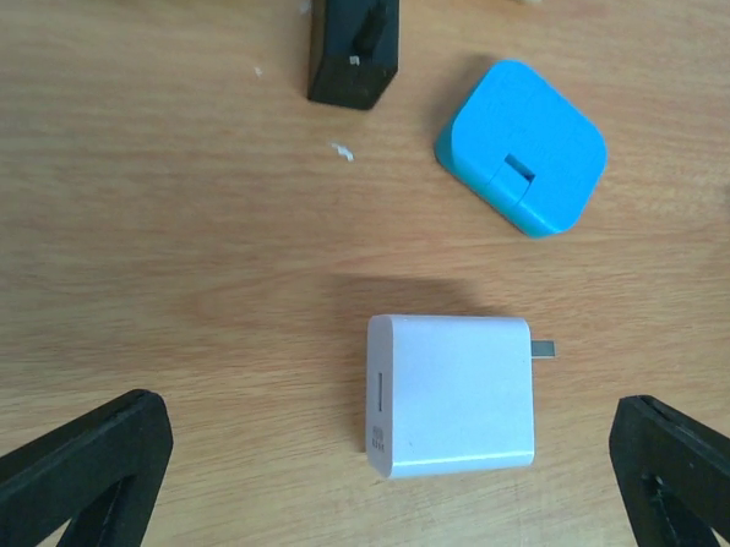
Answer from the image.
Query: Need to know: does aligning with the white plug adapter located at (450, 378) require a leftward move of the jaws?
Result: No
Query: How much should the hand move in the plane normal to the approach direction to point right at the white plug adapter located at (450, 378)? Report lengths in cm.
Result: right: 1.8 / down: 3.0
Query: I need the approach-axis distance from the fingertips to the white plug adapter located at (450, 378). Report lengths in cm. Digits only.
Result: 4.7
